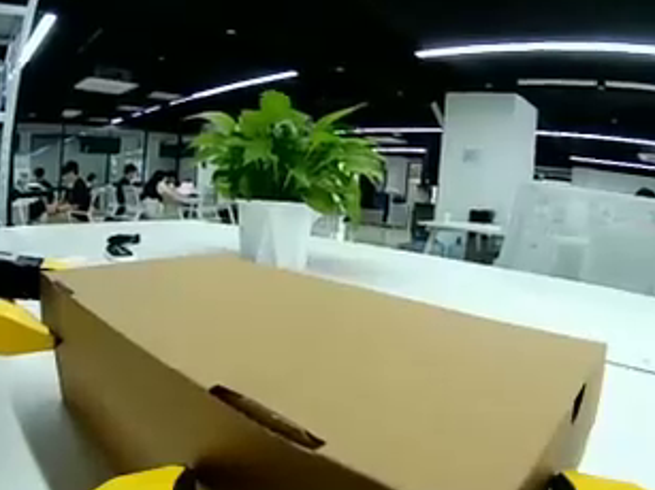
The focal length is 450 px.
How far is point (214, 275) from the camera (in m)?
0.244
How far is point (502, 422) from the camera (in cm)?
10.5
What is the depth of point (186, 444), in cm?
13.0
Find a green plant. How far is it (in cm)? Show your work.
Pixel: (276, 154)
Endpoints: (281, 200), (296, 109)
Size in the image = √((296 - 281)² + (200 - 109)²) = 92 px
Actual size ≈ 17.2 cm
Depth = focal length × actual size / size in the image = 450 × 17.2 / 92 = 84.1 cm
